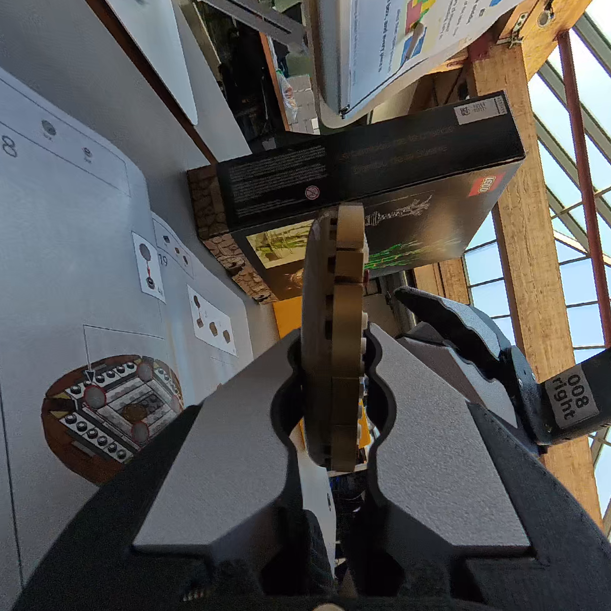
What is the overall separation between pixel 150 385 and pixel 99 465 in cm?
3.8

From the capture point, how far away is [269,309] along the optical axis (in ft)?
1.82

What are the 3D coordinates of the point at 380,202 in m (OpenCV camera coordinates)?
(0.064, -0.078, 0.319)

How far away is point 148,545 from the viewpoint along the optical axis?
61 millimetres

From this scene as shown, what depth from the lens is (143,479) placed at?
74 mm

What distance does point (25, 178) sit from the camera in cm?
13.9

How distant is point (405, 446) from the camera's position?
0.08 metres

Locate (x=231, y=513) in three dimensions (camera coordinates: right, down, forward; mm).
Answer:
(-13, 38, 65)

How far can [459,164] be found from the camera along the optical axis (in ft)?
1.00

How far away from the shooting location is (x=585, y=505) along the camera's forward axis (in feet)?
13.03

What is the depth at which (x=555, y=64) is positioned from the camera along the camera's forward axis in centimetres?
521.2

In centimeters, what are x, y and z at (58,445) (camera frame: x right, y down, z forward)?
(-7.1, 4.2, 11.2)

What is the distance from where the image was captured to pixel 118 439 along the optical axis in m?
0.13
